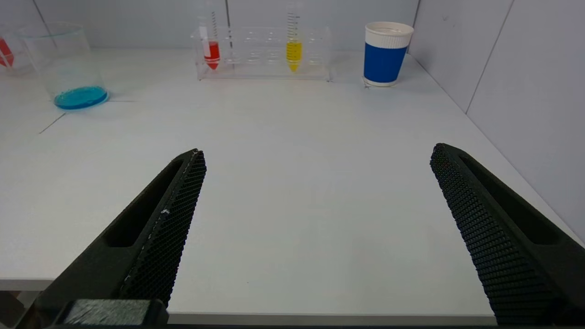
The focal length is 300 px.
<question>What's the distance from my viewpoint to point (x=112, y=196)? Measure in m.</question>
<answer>about 0.307 meters</answer>
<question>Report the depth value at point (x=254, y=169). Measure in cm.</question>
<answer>about 34.2 centimeters</answer>
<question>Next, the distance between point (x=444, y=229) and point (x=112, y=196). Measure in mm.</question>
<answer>about 328 millimeters</answer>
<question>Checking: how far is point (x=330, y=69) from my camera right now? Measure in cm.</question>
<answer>about 58.4 centimeters</answer>
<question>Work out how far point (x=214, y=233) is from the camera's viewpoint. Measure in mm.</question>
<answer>about 270 millimeters</answer>
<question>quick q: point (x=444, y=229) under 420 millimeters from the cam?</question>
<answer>yes</answer>
